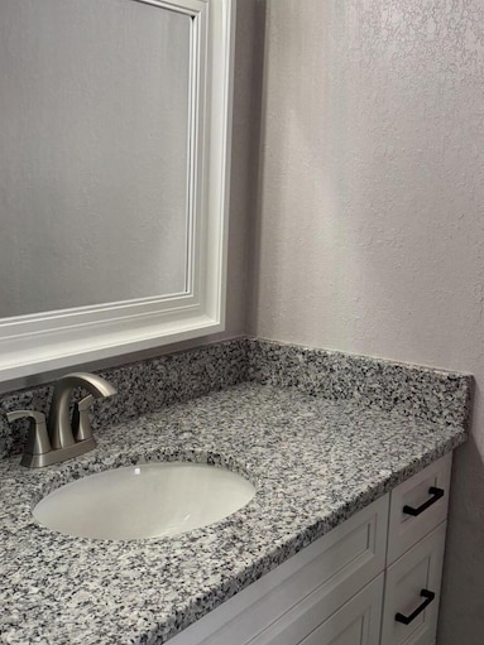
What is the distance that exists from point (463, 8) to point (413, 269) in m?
0.50

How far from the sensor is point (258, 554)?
3.35ft

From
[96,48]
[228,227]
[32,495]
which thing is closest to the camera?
[32,495]

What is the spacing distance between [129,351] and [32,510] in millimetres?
458

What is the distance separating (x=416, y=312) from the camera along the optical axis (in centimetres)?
164

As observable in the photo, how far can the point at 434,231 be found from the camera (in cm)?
159

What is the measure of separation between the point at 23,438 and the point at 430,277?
865mm

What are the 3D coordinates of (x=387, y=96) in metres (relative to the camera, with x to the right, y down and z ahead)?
(0.29, -0.46, 1.62)

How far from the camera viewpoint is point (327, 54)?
169cm

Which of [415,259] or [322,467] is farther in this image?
[415,259]

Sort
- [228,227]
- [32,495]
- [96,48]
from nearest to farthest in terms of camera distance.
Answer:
[32,495]
[96,48]
[228,227]

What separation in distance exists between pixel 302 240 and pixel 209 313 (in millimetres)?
271

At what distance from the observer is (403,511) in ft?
4.73

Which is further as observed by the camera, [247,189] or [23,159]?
[247,189]

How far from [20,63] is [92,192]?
0.89 ft

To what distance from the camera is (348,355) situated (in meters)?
1.74

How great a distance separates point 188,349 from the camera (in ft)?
5.65

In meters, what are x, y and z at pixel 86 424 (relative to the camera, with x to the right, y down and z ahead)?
(-0.28, 0.18, 1.38)

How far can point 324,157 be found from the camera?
5.63ft

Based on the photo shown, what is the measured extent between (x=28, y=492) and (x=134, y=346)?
1.40 feet

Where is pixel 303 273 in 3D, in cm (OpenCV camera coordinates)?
(14, -11, 178)

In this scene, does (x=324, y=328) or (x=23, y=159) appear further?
(x=324, y=328)

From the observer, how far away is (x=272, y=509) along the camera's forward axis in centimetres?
117
